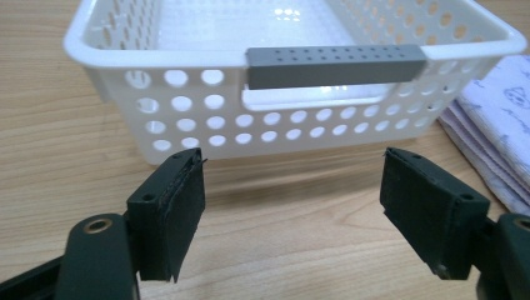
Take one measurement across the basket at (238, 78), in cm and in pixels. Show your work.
Actual size ≈ 19.3 cm
Edge pixels: (93, 81), (468, 81)
Apparent size = 468 - 93 = 375 px
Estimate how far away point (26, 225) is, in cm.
13.6
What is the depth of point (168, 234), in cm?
6.9
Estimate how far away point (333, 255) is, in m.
0.142
